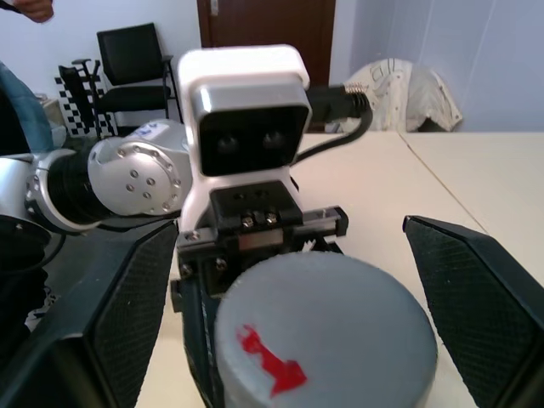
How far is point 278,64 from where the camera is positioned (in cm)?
12.9

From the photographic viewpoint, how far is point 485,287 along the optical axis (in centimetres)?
6.7

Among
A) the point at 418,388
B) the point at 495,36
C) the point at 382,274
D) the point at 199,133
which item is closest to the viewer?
the point at 418,388

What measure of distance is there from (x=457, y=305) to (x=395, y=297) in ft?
0.050

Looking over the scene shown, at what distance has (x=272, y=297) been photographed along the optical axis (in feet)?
0.283

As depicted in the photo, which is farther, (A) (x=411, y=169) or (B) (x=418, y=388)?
(A) (x=411, y=169)

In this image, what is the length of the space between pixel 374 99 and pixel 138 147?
1.164m

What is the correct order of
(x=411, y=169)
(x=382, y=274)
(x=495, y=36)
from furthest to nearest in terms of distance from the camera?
(x=495, y=36) → (x=411, y=169) → (x=382, y=274)

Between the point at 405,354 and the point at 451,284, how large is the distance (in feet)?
0.065

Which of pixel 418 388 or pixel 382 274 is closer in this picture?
pixel 418 388

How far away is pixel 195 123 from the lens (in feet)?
0.408

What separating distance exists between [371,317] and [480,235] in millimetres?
31

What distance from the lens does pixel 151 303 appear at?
0.078 meters

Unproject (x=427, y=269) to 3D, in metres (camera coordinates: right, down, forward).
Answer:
(0.043, 0.018, 0.091)

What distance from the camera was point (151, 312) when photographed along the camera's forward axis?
3.03 inches

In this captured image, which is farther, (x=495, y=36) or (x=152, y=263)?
(x=495, y=36)

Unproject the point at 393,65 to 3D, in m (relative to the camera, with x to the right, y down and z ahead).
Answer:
(0.428, -0.474, 1.154)

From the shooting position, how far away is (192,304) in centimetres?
12.7

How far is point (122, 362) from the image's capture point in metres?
0.063

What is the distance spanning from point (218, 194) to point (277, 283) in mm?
73

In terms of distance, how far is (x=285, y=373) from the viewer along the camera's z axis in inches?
2.75

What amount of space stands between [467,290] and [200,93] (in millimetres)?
102

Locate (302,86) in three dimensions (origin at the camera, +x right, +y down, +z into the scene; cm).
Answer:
(1.3, -4.5, 12.9)
